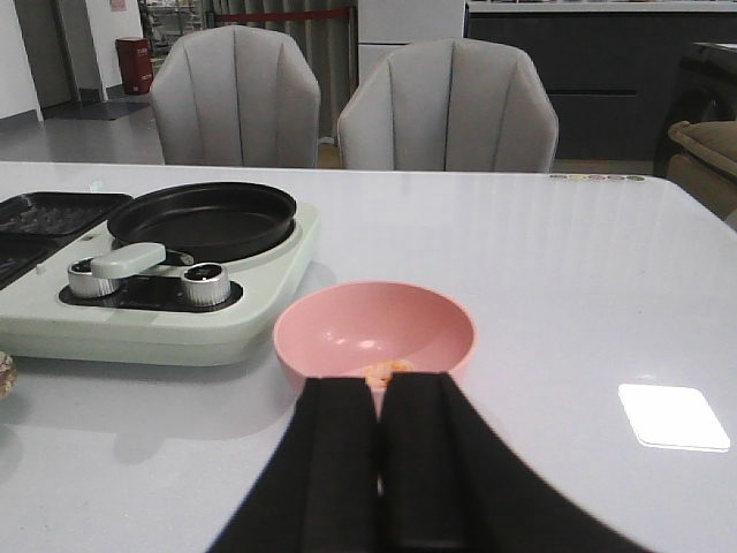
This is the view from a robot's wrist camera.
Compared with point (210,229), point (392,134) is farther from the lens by 77.6 centimetres.
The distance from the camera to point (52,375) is 42.5 centimetres.
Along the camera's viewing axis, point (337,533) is 7.4 centimetres out.
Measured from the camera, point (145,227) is 53.7 centimetres away.
